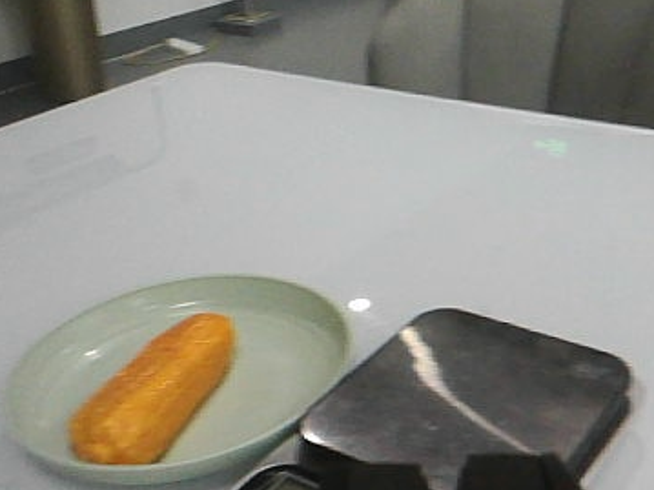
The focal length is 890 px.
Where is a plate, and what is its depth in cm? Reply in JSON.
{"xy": [292, 347], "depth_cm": 56.9}
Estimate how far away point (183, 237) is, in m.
0.740
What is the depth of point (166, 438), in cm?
47.9
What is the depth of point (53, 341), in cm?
55.7
